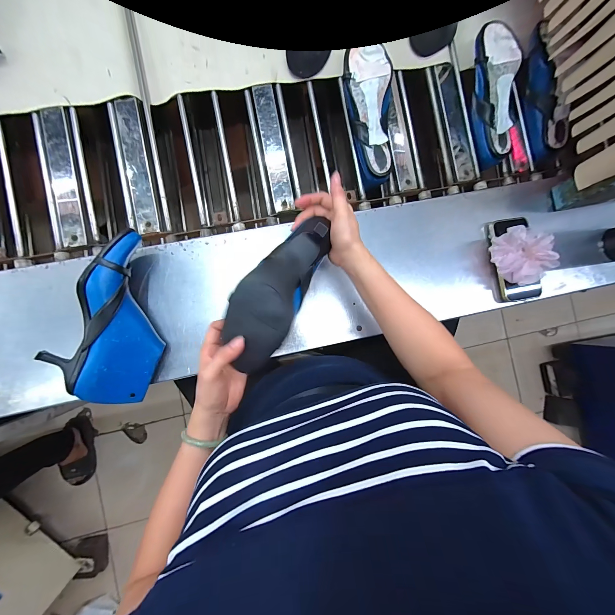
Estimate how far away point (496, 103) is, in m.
0.525
